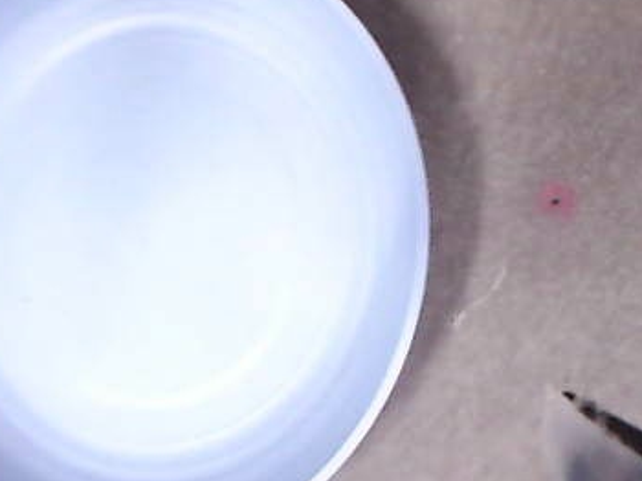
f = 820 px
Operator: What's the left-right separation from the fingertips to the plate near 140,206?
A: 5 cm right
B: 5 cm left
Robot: B
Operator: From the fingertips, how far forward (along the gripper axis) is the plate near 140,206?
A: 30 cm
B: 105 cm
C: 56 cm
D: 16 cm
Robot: D
